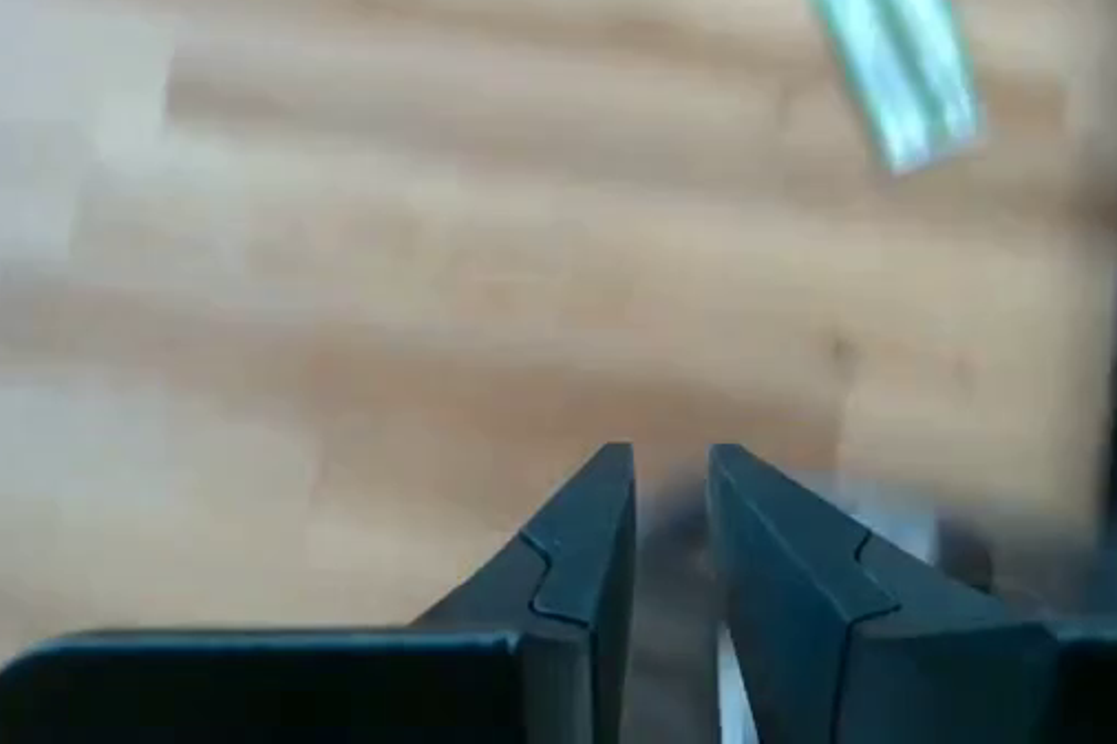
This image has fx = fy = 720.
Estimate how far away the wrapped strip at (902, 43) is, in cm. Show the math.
True span ≈ 4.5 cm
Edges: (842, 64), (959, 24)
Span in pixels = √((959 − 842)² + (64 − 24)²) = 124 px
Distance from the camera = focal length × true span ÷ span in pixels = 720 × 4.5 ÷ 124 = 26.1 cm
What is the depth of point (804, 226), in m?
0.248
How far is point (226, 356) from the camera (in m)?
0.240
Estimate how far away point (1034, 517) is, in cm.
24.4
